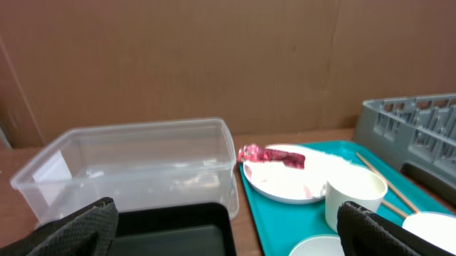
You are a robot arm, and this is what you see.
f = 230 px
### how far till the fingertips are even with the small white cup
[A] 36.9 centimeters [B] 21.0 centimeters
B

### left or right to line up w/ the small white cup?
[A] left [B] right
B

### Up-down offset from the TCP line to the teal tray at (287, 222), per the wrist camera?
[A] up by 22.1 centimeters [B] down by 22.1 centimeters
B

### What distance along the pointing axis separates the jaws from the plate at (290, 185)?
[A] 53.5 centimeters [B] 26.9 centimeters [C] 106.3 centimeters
B

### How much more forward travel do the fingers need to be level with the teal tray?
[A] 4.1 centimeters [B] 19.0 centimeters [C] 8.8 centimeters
B

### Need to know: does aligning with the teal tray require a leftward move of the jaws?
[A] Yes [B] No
B

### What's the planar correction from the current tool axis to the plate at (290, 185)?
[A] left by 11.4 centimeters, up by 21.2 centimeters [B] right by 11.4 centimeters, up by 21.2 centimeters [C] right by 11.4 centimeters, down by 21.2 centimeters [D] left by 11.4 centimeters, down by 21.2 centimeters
C

